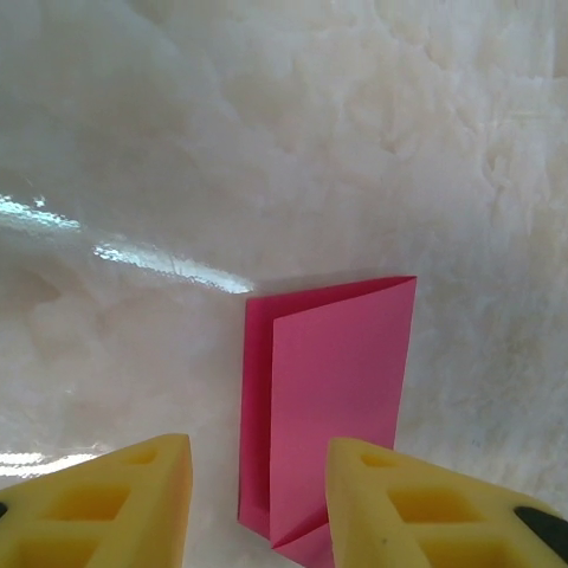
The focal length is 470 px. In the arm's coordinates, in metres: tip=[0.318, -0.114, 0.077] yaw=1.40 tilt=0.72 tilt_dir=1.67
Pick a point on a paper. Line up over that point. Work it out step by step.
Paper: at (326, 349)
Spot straight below the gripper: (120, 352)
Gap right in the picture ~ 0.071 m
Gap up in the picture ~ -0.011 m
Picture right, in the arm's axes = (cos(yaw), sin(yaw)) = (cos(1.40), sin(1.40)) = (0.170, 0.985)
Picture up, in the arm's axes = (-sin(yaw), cos(yaw)) = (-0.985, 0.170)
Move = gap right * picture right + gap up * picture up = 0.071 * (0.170, 0.985) + (-0.011) * (-0.985, 0.170) = (0.023, 0.068) m
New position = tip + move = (0.318, -0.114) + (0.023, 0.068) = (0.341, -0.046) m
Length of the move = sqrt(0.023**2 + 0.068**2) = 0.072 m
Already lined up (within 0.02 m)? 0.072 >= 0.02, so no
